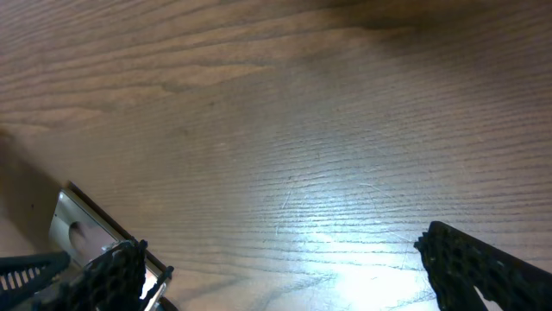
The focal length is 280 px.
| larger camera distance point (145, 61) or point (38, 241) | Point (38, 241) |
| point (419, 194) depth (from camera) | 200 mm |
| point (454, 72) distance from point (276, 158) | 138 mm |
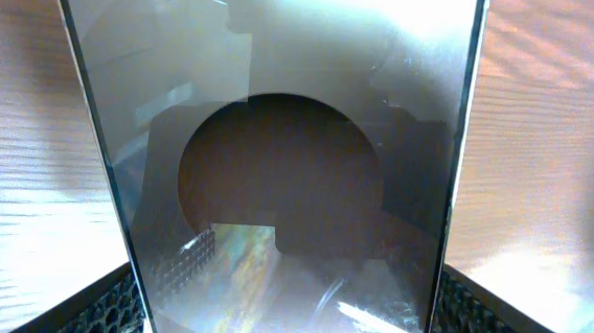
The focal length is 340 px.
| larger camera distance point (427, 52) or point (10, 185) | Point (10, 185) |
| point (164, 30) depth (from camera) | 63 mm |
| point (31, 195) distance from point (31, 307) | 50 mm |
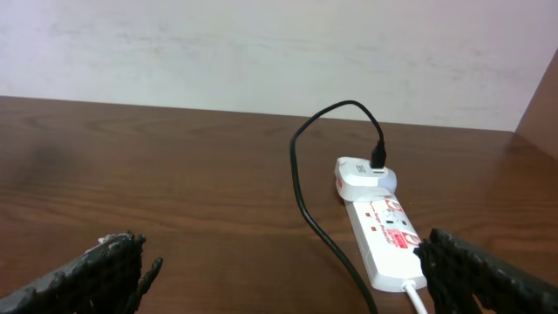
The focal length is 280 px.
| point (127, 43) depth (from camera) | 543 mm |
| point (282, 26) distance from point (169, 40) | 220 mm |
